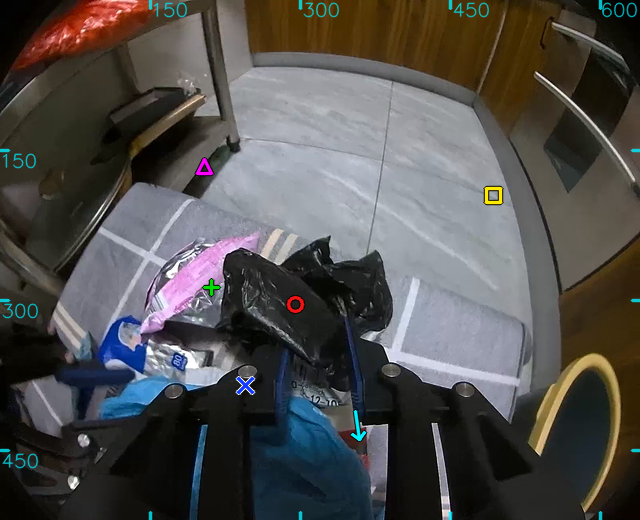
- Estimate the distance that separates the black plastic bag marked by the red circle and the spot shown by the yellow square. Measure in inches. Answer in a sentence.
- Going straight from the black plastic bag marked by the red circle to the spot shown by the yellow square covers 29.6 inches.
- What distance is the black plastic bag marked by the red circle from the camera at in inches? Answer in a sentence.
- In this image, the depth of the black plastic bag marked by the red circle is roughly 4.2 inches.
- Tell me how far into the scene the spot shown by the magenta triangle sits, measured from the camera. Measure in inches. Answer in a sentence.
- Relative to the camera, the spot shown by the magenta triangle sits at a depth of 23.5 inches.
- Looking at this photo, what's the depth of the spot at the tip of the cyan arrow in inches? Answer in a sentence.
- From the look of it, the spot at the tip of the cyan arrow is 5.0 inches from the camera.
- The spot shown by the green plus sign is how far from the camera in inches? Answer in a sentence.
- Measured from the camera, the spot shown by the green plus sign is 6.1 inches away.
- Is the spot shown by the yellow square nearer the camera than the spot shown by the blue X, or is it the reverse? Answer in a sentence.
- Between the spot shown by the yellow square and the spot shown by the blue X, the one more in the foreground is the spot shown by the blue X.
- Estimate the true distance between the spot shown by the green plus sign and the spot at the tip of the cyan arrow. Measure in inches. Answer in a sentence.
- The distance separating the spot shown by the green plus sign and the spot at the tip of the cyan arrow is roughly 5.6 inches.
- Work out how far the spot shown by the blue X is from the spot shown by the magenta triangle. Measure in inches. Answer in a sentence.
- Between the spot shown by the blue X and the spot shown by the magenta triangle, the distance is 26.9 inches.
